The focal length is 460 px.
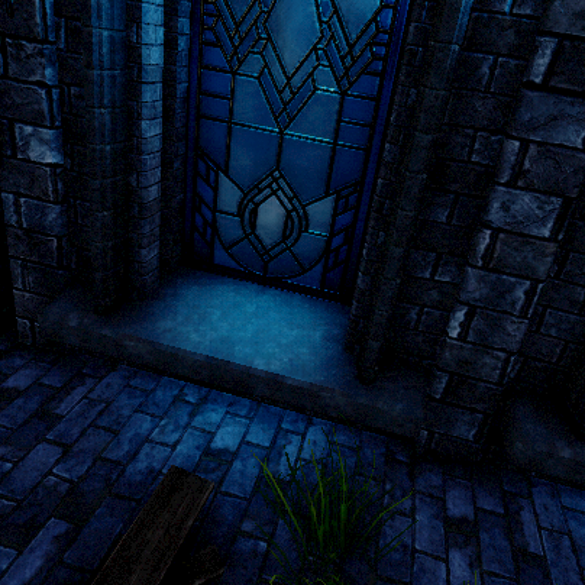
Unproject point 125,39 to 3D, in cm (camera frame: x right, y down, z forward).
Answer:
(-90, -138, 243)

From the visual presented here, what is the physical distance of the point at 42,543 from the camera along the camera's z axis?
2557 millimetres

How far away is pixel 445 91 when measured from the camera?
1.98 m

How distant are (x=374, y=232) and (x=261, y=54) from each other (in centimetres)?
131

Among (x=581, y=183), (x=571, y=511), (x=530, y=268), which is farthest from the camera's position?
(x=571, y=511)

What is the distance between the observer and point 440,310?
2.78 m

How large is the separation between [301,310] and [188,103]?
1599 mm

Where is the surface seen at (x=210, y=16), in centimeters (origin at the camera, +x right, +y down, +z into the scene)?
(-50, -170, 269)

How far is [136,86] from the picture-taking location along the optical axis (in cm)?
255

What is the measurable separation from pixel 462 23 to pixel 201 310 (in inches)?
91.5

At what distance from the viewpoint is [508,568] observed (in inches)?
105

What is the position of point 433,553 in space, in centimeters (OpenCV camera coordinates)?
(78, 140, 269)

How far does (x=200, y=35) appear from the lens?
2.76m

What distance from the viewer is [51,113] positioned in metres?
2.78

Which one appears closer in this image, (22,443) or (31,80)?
(31,80)

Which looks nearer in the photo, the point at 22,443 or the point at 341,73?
the point at 341,73

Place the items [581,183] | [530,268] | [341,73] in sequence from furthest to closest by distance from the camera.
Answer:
[341,73]
[530,268]
[581,183]

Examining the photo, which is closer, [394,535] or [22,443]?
[394,535]

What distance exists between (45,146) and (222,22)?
1329mm

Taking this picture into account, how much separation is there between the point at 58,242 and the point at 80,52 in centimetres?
124

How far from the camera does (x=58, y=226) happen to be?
316cm

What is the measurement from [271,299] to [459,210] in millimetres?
1499

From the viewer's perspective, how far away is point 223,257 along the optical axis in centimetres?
348
